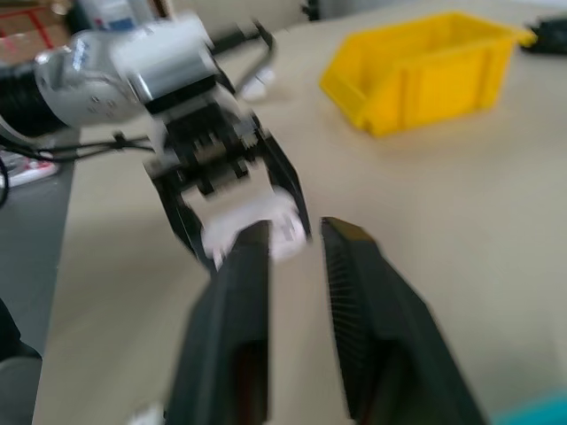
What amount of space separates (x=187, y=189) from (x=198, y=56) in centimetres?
7.4

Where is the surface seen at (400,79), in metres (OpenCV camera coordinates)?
(0.112, -0.123, 0.320)

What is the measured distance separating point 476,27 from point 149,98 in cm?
37.9

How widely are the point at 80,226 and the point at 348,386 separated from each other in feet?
1.139

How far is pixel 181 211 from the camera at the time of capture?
0.201 m

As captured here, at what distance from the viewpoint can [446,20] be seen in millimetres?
406

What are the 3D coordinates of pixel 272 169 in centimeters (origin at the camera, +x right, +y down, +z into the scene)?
(-0.4, -2.6, 21.6)

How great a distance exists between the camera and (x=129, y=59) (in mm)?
177

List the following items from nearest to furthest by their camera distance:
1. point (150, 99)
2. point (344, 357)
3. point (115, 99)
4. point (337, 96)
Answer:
point (344, 357), point (150, 99), point (115, 99), point (337, 96)

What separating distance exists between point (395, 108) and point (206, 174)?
0.741ft

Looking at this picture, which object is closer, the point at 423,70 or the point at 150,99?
the point at 150,99

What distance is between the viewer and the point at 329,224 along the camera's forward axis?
94mm

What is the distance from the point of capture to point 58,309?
0.871ft

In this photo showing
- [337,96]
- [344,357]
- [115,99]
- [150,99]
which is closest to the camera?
[344,357]

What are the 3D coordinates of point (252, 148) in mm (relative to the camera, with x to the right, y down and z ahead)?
(-16, -39, 213)

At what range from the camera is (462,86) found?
34.8cm

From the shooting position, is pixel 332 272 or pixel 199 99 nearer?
pixel 332 272

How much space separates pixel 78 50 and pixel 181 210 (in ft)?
0.493

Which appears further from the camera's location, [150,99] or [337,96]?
[337,96]

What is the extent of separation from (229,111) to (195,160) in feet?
0.123

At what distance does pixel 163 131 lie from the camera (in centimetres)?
20.4

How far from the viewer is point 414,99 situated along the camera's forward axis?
34.3 cm

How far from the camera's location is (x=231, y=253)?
7.5 cm
